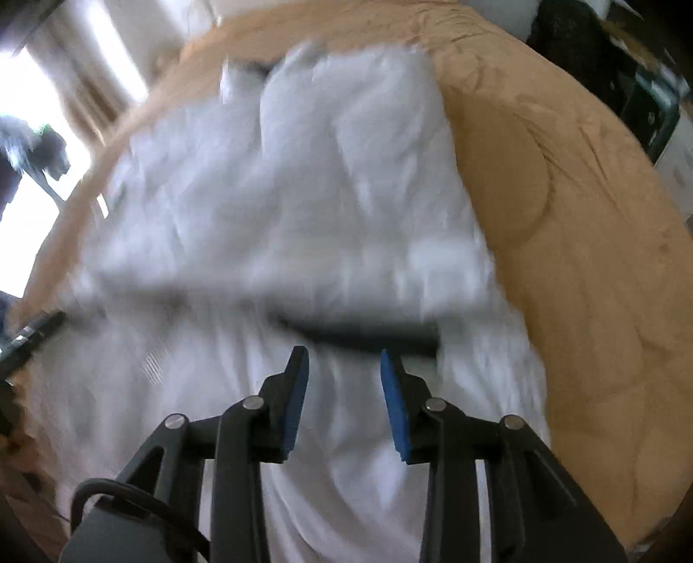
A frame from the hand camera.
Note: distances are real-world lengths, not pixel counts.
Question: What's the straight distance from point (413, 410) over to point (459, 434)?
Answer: 2 cm

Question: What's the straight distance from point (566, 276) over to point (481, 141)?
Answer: 14 cm

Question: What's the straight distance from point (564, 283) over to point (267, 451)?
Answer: 21 cm

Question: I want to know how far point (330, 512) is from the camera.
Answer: 10 cm

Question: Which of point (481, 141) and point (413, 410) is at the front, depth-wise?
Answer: point (413, 410)

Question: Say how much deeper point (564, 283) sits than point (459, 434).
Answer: 9 cm

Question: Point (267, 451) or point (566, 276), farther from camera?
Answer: point (566, 276)

